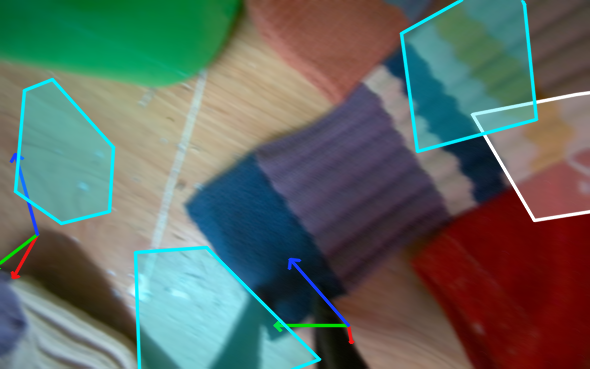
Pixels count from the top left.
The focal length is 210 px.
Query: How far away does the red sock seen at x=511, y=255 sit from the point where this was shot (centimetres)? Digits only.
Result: 7.2
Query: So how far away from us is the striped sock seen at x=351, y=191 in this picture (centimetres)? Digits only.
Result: 8.9
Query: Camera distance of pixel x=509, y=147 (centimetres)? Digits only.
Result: 7.8
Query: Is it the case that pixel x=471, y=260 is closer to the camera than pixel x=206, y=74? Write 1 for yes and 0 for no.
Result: 1
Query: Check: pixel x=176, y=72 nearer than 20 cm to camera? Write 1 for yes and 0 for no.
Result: 1
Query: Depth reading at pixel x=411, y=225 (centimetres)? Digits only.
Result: 8.6
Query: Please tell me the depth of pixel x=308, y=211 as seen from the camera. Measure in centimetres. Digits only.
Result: 8.9
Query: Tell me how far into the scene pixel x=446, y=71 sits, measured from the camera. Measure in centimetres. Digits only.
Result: 8.2
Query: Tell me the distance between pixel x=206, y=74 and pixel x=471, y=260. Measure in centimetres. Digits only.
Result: 13.2
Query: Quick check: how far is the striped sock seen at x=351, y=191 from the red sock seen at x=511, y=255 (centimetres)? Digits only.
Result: 5.7
